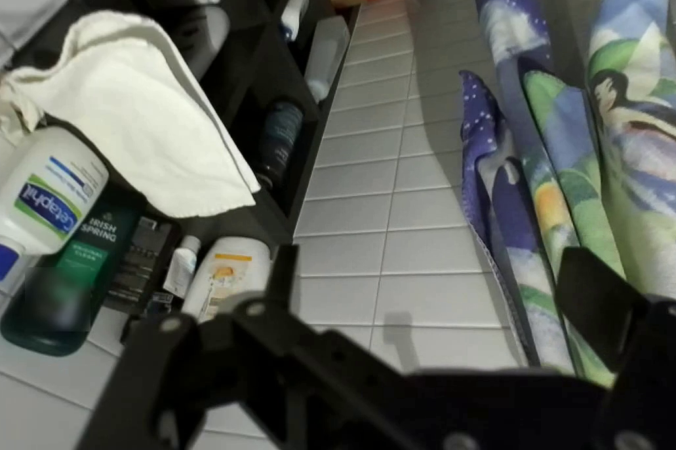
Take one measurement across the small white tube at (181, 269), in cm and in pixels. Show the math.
Physical span ≈ 8.8 cm
Endpoints: (174, 294), (191, 236)
Apparent span = √((191 - 174)² + (294 - 236)²) = 60 px
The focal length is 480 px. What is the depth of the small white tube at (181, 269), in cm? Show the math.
Distance = focal length · physical span / apparent span = 480 · 8.8 / 60 = 70.4 cm
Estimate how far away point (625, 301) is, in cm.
12.6
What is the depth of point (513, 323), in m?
0.526
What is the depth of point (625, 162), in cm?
47.3
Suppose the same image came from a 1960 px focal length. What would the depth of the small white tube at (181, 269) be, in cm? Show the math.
Distance = focal length · physical span / apparent span = 1960 · 8.8 / 60 = 287.5 cm
